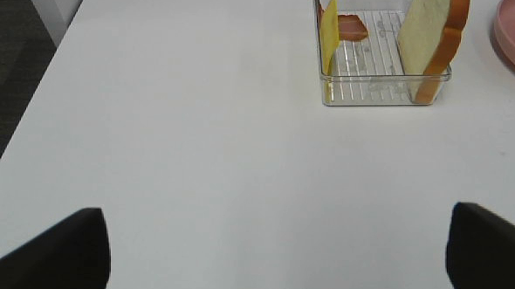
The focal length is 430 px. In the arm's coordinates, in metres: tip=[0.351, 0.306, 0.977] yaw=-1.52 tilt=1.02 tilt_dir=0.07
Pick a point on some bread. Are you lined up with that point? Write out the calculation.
Bread: pixel (429, 36)
Where the gripper would land, going straight down: below the image
Offset right in the image ≈ 0.153 m
Offset up in the image ≈ 0.288 m
Image right, in the arm's axes = (cos(yaw), sin(yaw)) = (cos(-1.52), sin(-1.52)) = (0.051, -0.999)
Image up, in the arm's axes = (-sin(yaw), cos(yaw)) = (0.999, 0.051)
Move = offset right × image right + offset up × image up = 0.153 × (0.051, -0.999) + 0.288 × (0.999, 0.051) = (0.296, -0.138) m
Target = tip + move = (0.351, 0.306) + (0.296, -0.138) = (0.647, 0.168) m
Distance to move = √(0.296² + (-0.138)²) = 0.327 m
Lined up (within 0.02 m)? 0.327 ≥ 0.02, so no
